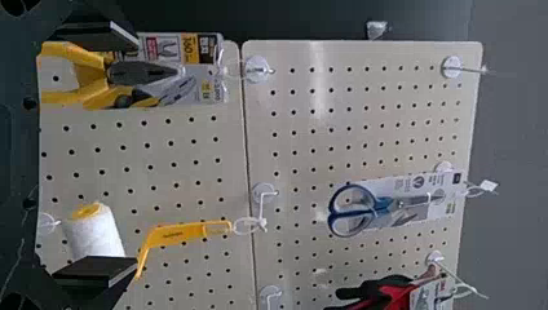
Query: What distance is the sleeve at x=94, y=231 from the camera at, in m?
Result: The range from the camera to the sleeve at x=94, y=231 is 0.264 m.
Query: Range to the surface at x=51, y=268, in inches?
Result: The surface at x=51, y=268 sits 14.2 in from the camera.
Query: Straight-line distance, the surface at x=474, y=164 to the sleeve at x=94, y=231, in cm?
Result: Straight-line distance, the surface at x=474, y=164 to the sleeve at x=94, y=231: 66.8 cm.
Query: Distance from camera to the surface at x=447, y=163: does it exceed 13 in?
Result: yes
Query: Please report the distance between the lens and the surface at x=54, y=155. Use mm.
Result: The surface at x=54, y=155 is at a depth of 334 mm.
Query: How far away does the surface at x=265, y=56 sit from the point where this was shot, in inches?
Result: The surface at x=265, y=56 sits 14.8 in from the camera.
